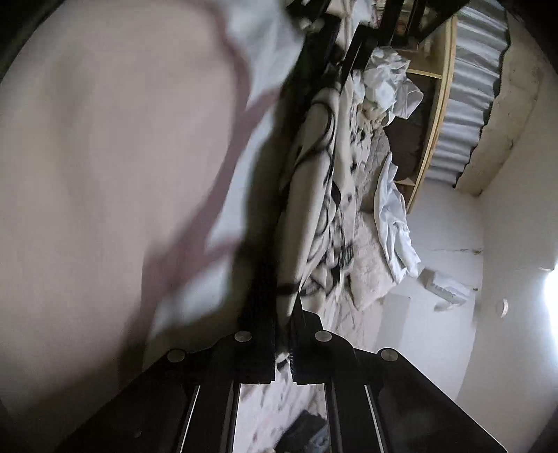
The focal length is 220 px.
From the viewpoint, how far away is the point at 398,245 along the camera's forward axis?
2.326ft

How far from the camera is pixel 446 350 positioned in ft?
2.977

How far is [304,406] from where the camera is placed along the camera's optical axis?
60.0cm

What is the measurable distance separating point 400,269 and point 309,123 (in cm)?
79.7

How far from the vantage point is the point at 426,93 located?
1.670 feet

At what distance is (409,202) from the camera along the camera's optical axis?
1.178 m

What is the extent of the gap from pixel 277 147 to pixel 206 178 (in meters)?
0.049

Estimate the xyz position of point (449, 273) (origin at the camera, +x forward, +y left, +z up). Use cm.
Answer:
(106.4, -109.2, -22.4)

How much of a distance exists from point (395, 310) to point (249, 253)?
1315 millimetres

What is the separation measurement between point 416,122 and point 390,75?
479 millimetres

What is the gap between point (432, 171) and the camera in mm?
1192

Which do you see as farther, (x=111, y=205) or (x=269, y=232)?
(x=269, y=232)

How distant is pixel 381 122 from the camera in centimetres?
55.2

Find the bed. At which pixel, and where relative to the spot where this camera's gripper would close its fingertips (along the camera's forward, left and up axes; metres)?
(366,265), offset (0.592, -0.304, -0.056)

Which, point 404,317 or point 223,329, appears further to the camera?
point 404,317

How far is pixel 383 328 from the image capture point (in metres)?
1.105

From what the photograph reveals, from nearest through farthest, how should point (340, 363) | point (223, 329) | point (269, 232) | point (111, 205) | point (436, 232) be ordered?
1. point (111, 205)
2. point (340, 363)
3. point (223, 329)
4. point (269, 232)
5. point (436, 232)

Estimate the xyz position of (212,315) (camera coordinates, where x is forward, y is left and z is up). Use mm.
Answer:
(79, 27, -31)
